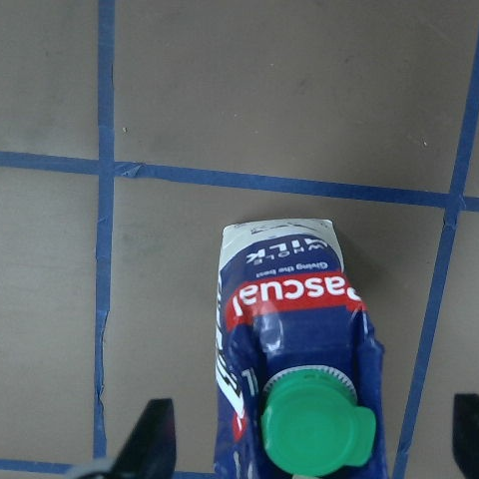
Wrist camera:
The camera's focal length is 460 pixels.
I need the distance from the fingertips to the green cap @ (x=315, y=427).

Around 2.0 centimetres.

